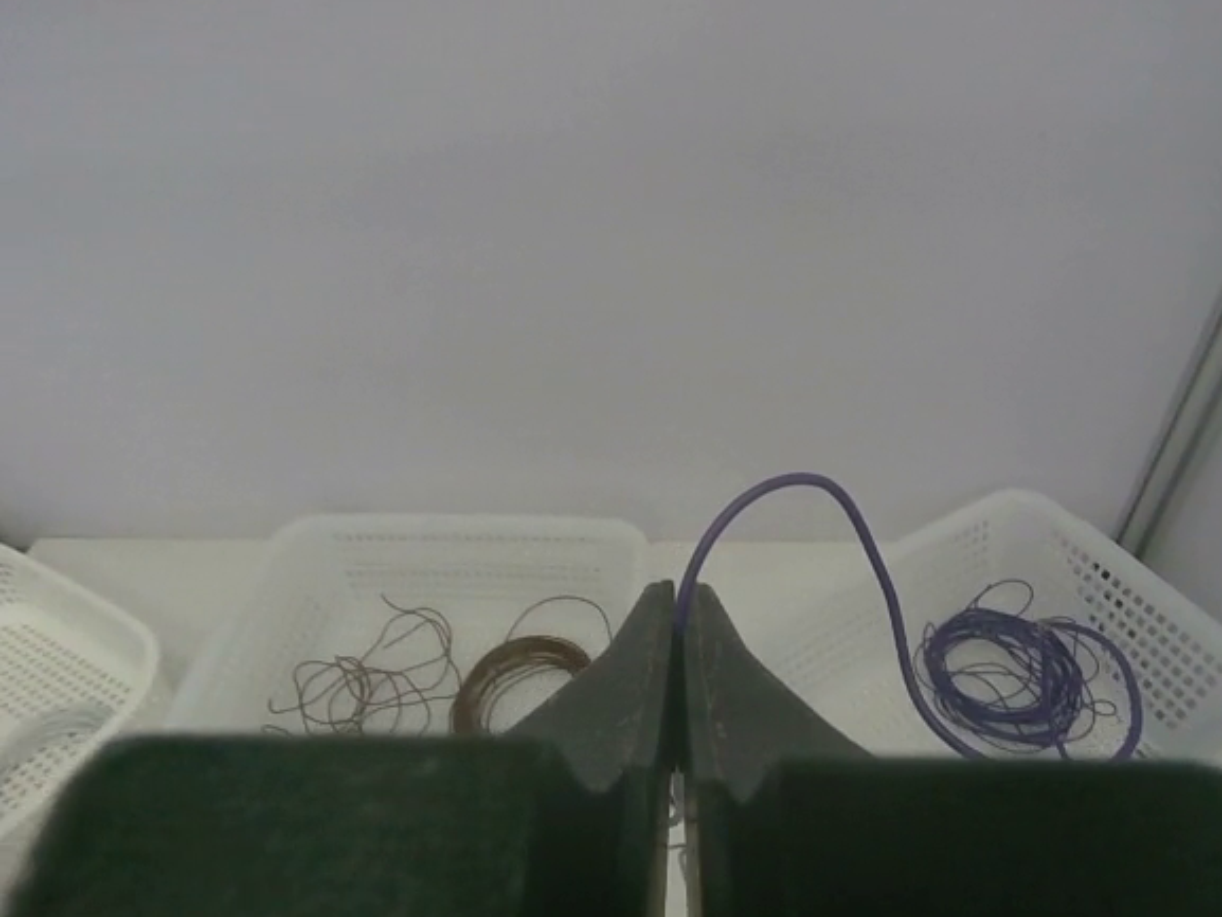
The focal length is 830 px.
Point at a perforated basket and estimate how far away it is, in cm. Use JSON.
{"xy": [477, 568], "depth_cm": 76.4}
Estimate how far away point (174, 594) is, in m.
0.848
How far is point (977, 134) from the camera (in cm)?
53.4
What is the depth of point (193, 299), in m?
0.669
